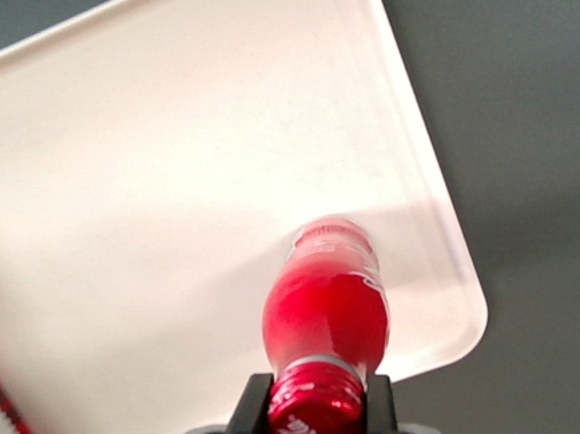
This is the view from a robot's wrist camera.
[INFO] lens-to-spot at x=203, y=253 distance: 0.316 metres
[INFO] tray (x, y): x=112, y=172
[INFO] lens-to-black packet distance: not in this picture
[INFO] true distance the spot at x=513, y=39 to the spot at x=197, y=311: 0.242 metres
